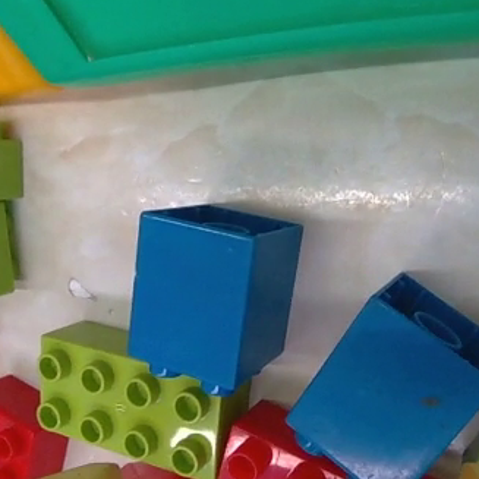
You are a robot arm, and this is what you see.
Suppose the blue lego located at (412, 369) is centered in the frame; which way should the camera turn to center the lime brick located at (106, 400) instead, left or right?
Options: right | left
left
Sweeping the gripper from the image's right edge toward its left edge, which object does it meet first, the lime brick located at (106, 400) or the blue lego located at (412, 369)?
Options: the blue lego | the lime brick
the blue lego
